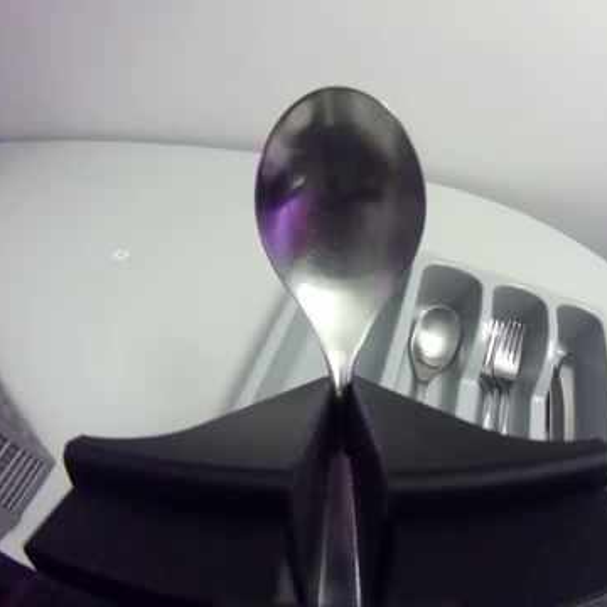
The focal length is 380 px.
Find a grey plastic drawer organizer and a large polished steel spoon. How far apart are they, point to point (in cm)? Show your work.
Grey plastic drawer organizer: at (596, 324), depth ~ 30.8 cm
Large polished steel spoon: at (339, 186), depth ~ 9.2 cm
Difference in the image plane ~ 24.8 cm
Depth difference = 30.8 - 9.2 = 21.6 cm
Straight-line distance = sqrt(difference in the image plane**2 + depth difference**2) = sqrt(24.8**2 + 21.6**2) = 32.9 cm
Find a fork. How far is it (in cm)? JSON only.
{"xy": [499, 358], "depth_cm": 31.6}
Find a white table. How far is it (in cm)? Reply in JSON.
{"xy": [107, 201], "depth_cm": 44.7}
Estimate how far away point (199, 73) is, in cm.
49.3
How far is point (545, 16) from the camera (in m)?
0.351
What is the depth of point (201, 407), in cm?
27.5
